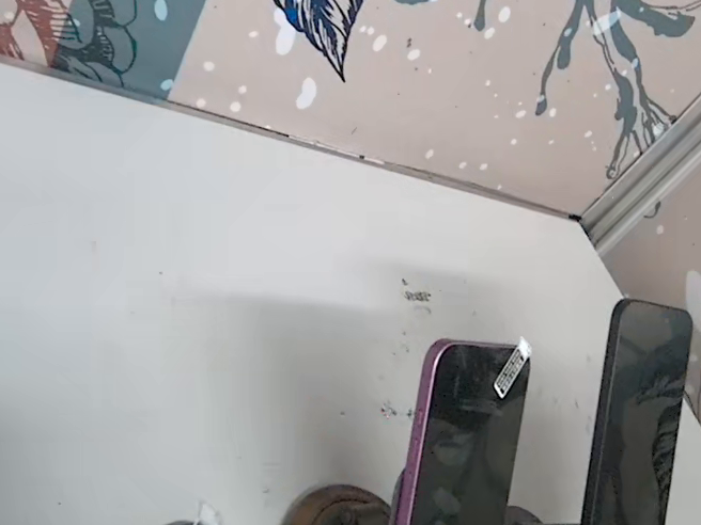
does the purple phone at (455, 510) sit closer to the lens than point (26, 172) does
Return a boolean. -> True
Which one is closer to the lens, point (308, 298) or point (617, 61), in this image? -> Point (308, 298)
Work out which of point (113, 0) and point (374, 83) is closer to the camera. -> Point (113, 0)
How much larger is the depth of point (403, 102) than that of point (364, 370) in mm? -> About 189 millimetres
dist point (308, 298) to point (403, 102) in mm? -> About 255 millimetres
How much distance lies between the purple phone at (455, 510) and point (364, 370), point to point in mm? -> About 165 millimetres
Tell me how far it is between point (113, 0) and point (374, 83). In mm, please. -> About 233 millimetres
